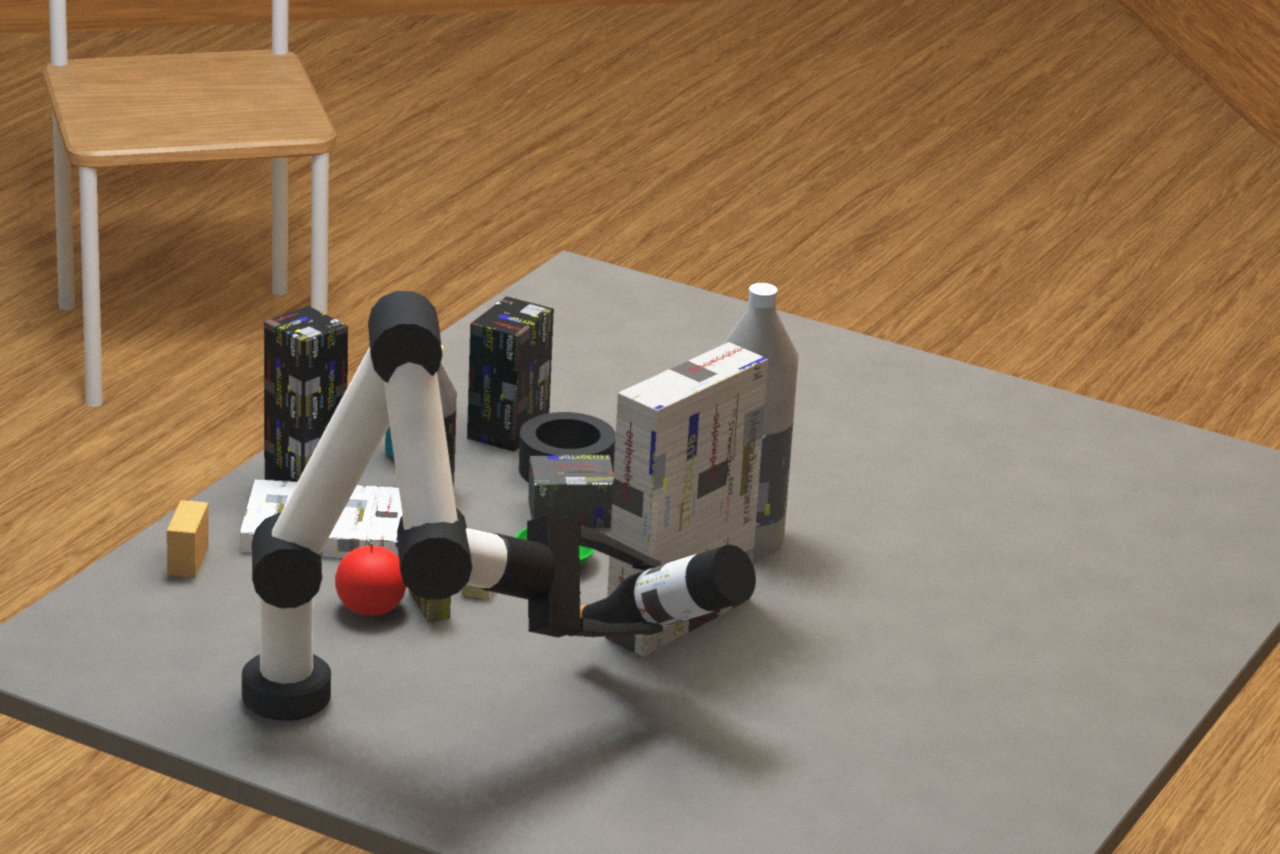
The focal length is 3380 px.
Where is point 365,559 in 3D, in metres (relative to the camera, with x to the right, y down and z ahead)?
(-0.292, 0.141, 3.585)

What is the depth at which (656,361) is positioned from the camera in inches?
165.40

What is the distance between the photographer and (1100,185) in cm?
669.2

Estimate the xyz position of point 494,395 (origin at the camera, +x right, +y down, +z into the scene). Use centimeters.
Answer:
(-17.0, -3.7, 394.7)

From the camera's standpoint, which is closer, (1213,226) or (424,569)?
(424,569)

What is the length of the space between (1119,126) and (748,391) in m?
3.59

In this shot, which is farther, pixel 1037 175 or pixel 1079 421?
pixel 1037 175

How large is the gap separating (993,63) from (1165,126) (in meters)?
0.46

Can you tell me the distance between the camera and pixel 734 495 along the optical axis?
3.59 m

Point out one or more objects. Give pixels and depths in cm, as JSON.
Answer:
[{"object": "box", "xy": [687, 468], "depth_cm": 350.9}]

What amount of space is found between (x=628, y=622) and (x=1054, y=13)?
436.7 centimetres

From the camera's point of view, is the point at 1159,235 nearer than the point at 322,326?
No

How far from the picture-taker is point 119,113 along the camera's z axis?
556.9 cm

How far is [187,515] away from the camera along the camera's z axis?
3.68 meters

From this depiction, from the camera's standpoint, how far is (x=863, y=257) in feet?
20.75

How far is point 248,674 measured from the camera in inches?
135.15

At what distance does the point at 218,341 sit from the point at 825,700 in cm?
257.4

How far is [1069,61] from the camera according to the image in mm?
7297
